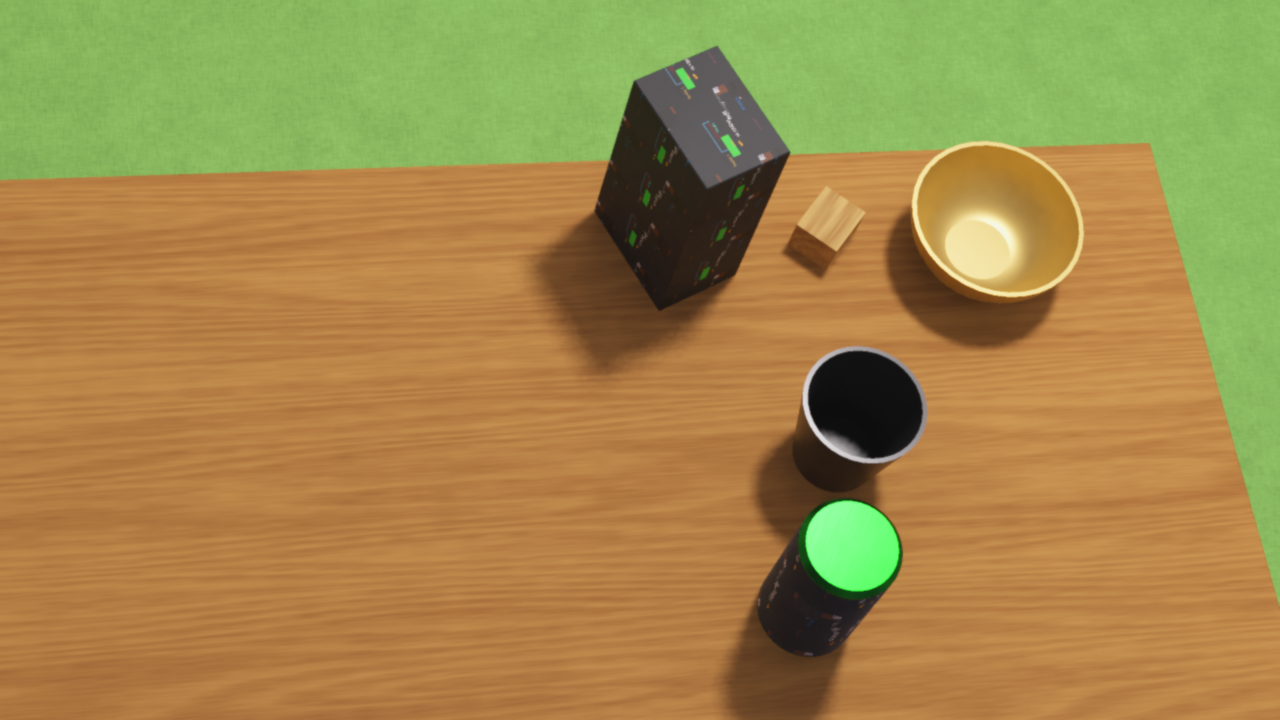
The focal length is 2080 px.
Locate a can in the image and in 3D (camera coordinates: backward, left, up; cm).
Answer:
(829, 577), at (-125.6, -11.4, -13.1)

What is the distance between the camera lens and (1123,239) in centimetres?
155.0

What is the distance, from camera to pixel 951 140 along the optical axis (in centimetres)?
252.7

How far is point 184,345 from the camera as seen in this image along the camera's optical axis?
138.3 centimetres

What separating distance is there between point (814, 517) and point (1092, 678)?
0.257m

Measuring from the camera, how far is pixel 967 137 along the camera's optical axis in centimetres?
253.3

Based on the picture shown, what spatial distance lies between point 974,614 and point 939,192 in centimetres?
31.7

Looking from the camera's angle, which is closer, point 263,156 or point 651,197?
point 651,197

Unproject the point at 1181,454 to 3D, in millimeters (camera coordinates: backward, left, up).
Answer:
(-1478, -385, -67)

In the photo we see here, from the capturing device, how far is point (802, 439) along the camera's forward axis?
54.27 inches

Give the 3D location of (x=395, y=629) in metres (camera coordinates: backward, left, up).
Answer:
(-1.323, 0.155, -0.171)

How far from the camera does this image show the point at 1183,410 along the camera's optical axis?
4.902 feet

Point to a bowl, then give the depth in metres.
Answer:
(995, 222), 1.531 metres

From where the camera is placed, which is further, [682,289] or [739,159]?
[682,289]

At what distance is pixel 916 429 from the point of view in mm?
1364

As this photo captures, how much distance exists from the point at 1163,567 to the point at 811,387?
0.929ft

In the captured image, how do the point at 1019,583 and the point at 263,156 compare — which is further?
the point at 263,156

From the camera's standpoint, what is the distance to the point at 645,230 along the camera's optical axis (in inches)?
55.76

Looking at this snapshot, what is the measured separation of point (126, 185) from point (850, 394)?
516mm
